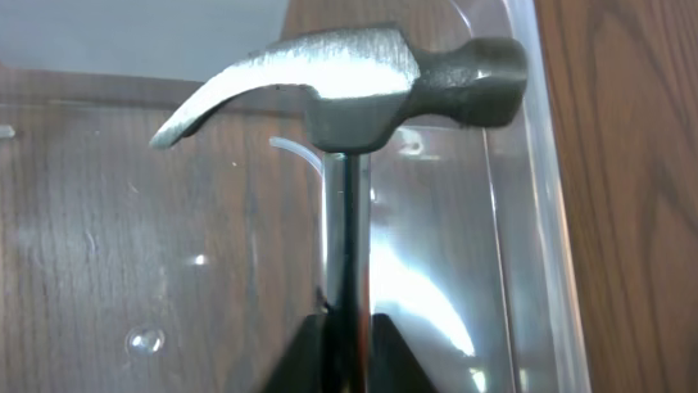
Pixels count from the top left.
- does pixel (531, 279) exceed 10 cm in distance from the camera
Answer in JSON.
- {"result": true}
- Pixel (96, 114) nearer to the lens than pixel (474, 388)? Answer in JSON.
- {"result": true}
- For pixel (429, 229) and pixel (5, 148), whose distance to the camera is larger? Answer in JSON.
- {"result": "pixel (429, 229)"}
- Depth reading at pixel (200, 375)? Use centimetres. Answer in JSON.
- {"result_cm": 15.2}
- From where this photo was taken, how far away is pixel (23, 361)? Use centimetres. Answer in JSON.
- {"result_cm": 13.7}
